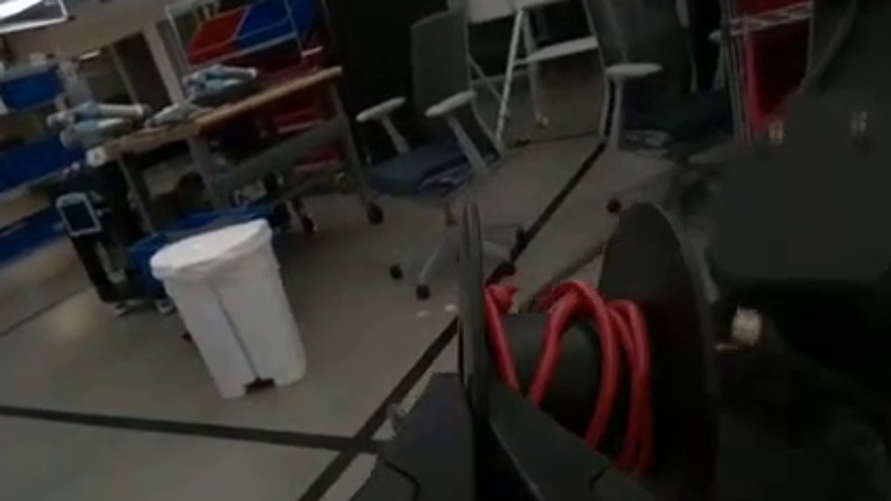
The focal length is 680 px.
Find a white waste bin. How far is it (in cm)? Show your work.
Pixel: (218, 270)
Edge pixels: (186, 324), (286, 297)
Size in pixels = sqrt((286 - 186)^2 + (324 - 297)^2) = 104 px
Actual size ≈ 37.7 cm
Depth = focal length * actual size / size in pixels = 680 * 37.7 / 104 = 246.5 cm
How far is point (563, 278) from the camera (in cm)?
282.5
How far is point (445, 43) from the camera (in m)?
2.953
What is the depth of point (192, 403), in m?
2.763
